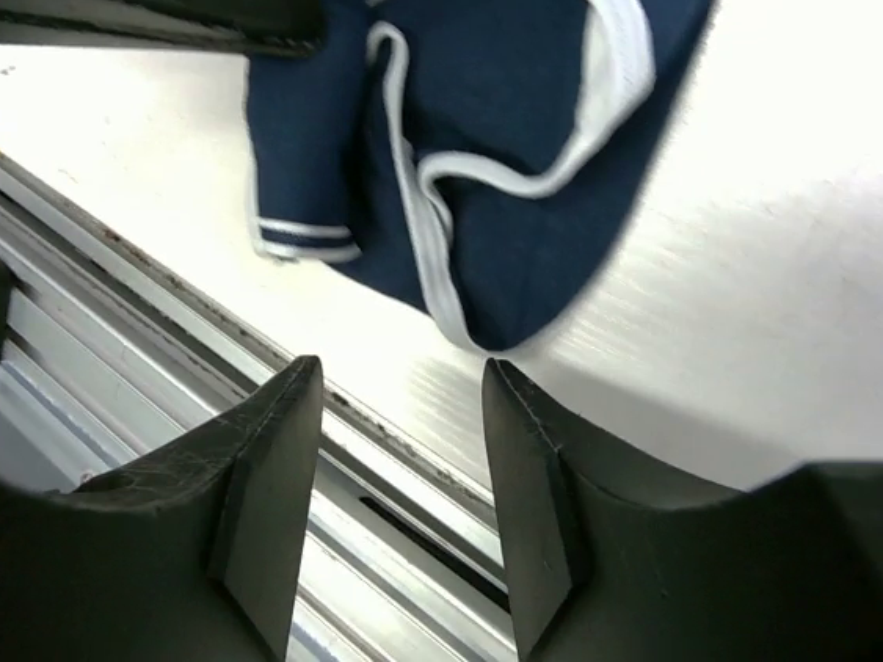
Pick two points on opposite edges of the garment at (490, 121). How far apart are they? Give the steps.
Real size ≈ 10.8 cm
Edge pixels: (250, 73), (651, 154)
Apparent size = √((651 - 250)² + (154 - 73)²) = 409 px
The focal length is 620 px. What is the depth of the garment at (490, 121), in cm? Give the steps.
Distance = focal length × real size / apparent size = 620 × 10.8 / 409 = 16.4 cm
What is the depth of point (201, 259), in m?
0.231
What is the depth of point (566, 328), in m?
0.167
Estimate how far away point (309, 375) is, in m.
0.129
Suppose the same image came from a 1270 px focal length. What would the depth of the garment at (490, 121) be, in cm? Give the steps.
Distance = focal length × real size / apparent size = 1270 × 10.8 / 409 = 33.5 cm
